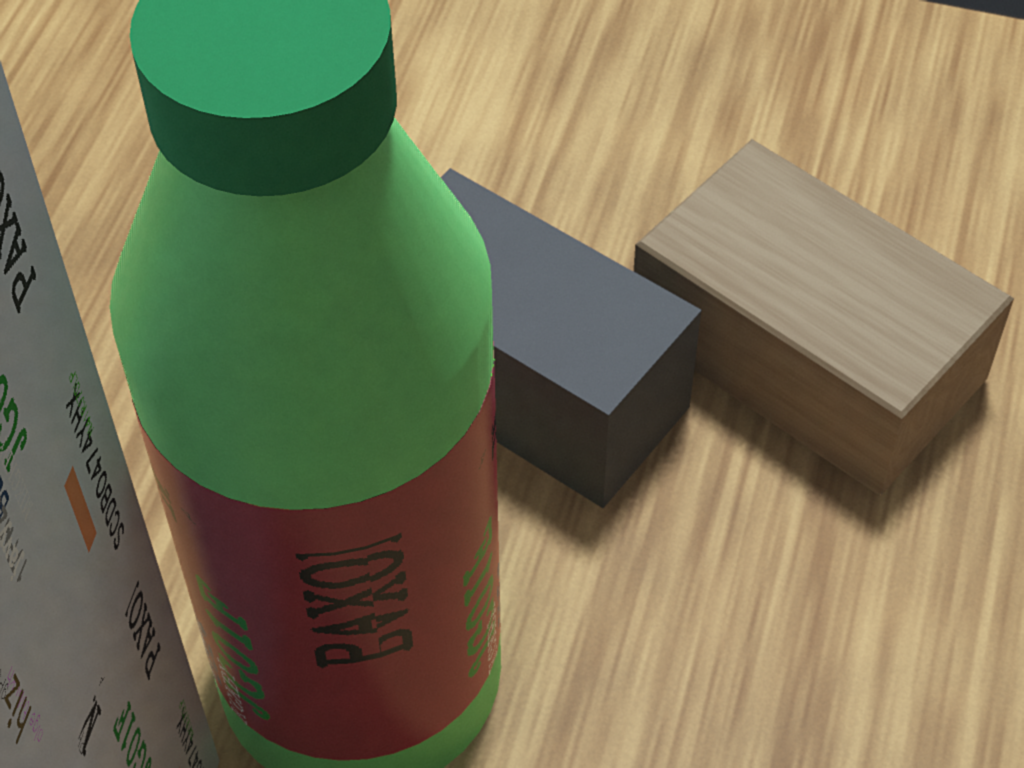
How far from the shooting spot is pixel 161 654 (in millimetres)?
288

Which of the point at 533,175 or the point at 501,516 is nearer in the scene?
the point at 501,516

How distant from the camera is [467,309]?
0.814 ft

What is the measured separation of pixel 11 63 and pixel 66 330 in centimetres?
23.0

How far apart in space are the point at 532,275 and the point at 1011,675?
0.377 feet

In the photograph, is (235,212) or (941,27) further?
(941,27)

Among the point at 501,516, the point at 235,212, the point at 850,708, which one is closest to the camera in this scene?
the point at 235,212

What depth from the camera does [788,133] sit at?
1.386 feet

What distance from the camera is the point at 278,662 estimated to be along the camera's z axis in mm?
292

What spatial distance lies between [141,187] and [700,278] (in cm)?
13.0

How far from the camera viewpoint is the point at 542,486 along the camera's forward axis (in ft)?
1.207

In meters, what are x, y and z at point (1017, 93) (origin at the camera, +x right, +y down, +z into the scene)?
(0.115, -0.066, 0.429)

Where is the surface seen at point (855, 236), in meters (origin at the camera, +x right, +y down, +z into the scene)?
(0.067, -0.029, 0.368)

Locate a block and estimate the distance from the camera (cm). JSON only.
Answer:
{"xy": [825, 313], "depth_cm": 35.7}

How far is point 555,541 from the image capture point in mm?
361

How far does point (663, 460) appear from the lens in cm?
37.1

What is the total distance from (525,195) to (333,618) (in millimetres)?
156

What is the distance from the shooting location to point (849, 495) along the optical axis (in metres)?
0.366
